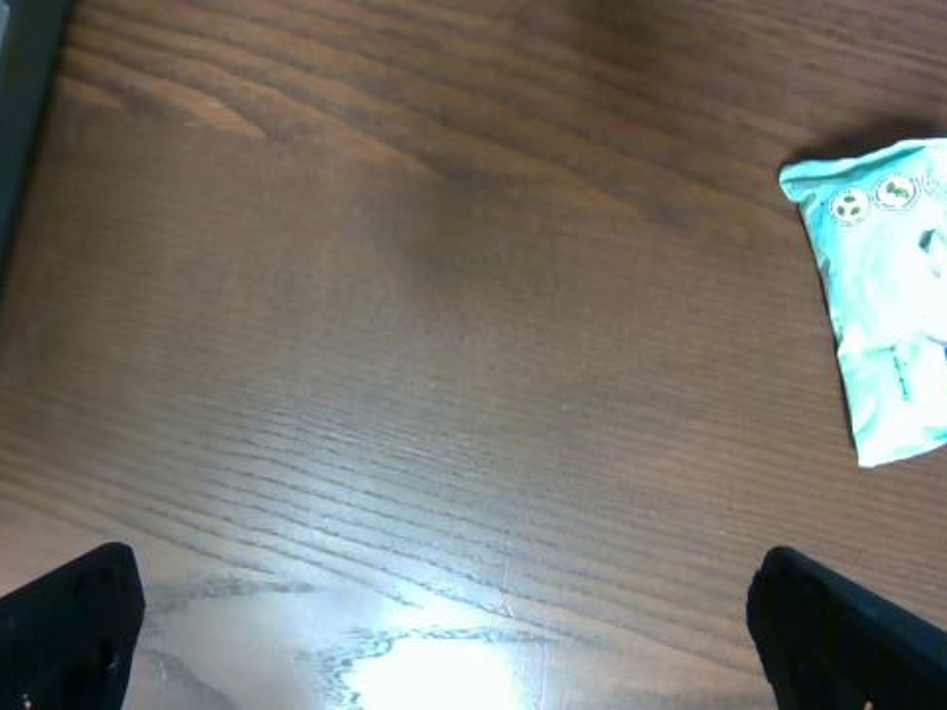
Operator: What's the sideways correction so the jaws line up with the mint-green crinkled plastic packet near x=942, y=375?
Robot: right 208 mm
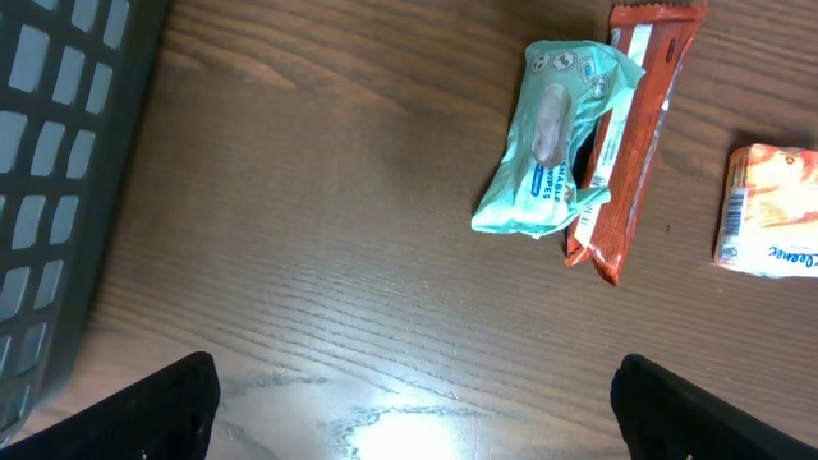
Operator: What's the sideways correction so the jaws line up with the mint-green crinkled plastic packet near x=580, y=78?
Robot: right 91 mm
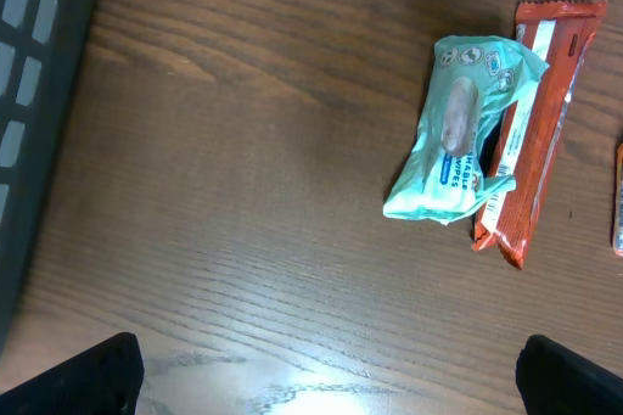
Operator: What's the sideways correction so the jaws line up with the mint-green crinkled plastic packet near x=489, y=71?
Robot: right 92 mm
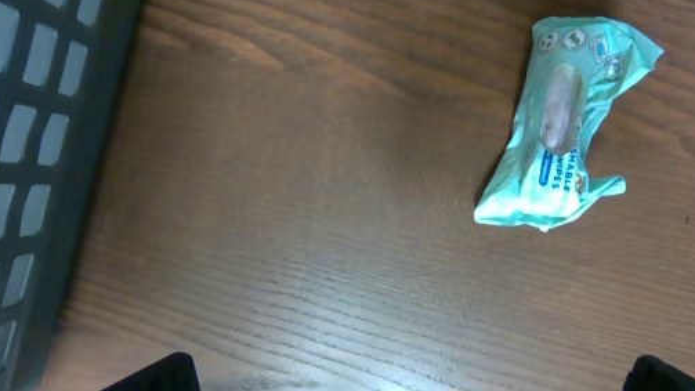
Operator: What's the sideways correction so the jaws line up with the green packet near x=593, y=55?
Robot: right 93 mm
